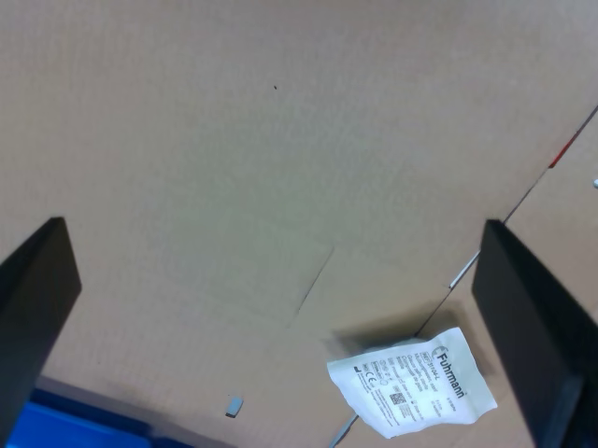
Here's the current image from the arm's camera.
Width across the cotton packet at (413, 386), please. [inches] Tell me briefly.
About 3.3in.

